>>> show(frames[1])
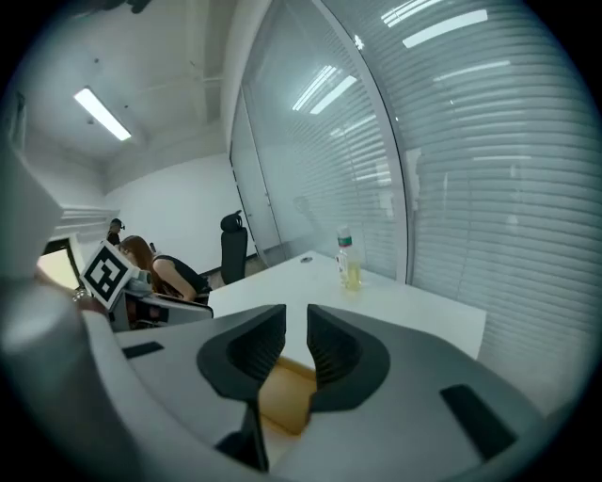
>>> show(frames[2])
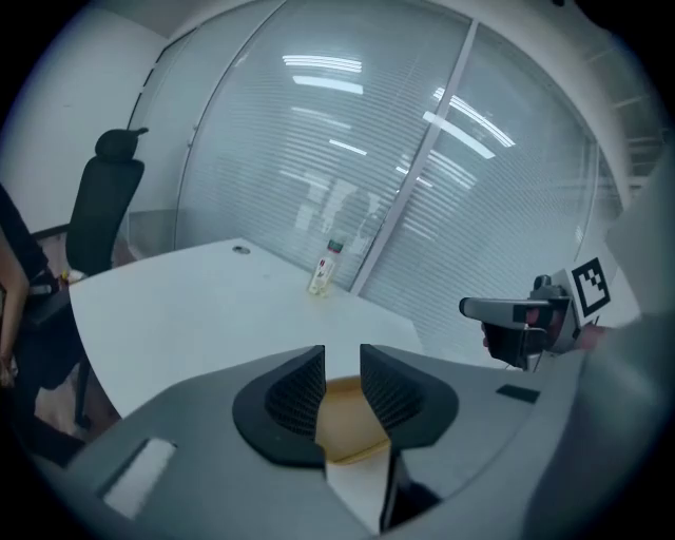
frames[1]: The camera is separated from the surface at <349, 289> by forty-three centimetres.
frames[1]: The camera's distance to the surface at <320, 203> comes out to sixty-seven centimetres.
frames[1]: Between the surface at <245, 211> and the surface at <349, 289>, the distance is two hundred seventy-six centimetres.
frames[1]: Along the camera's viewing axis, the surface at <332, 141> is forty-eight centimetres out.
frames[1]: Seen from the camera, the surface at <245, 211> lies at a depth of two hundred seventy-seven centimetres.
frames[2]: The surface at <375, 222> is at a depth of fifty-four centimetres.
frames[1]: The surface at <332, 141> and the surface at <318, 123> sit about eleven centimetres from each other.
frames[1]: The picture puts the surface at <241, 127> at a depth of one hundred thirty-five centimetres.
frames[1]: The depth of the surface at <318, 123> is forty-nine centimetres.
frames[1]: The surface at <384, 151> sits thirty-four centimetres from the camera.
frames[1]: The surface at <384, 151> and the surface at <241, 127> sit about one hundred seventy-four centimetres from each other.
